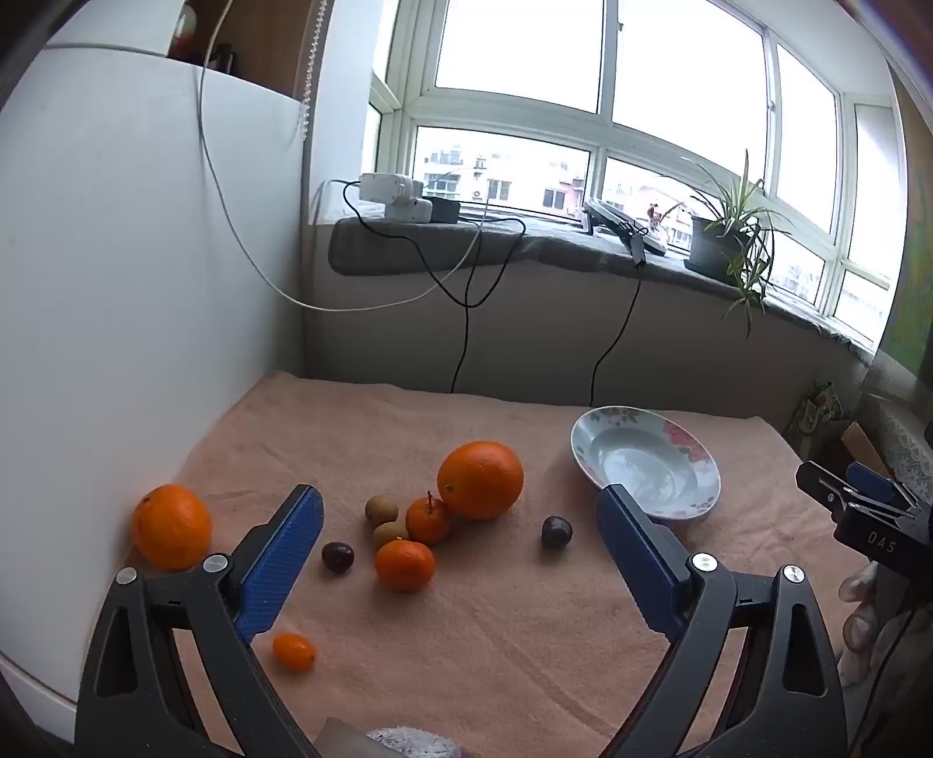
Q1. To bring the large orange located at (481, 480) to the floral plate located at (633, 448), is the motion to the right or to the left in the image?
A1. right

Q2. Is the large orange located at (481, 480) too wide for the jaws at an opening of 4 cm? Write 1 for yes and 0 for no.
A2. 1

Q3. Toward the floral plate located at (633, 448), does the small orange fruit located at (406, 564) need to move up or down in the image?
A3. up

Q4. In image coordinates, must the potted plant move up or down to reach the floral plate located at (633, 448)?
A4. down

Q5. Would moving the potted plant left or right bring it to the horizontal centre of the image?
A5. left

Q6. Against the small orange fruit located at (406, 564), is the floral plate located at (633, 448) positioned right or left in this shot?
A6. right

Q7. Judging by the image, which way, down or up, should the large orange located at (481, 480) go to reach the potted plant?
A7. up

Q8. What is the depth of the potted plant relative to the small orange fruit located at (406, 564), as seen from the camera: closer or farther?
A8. farther

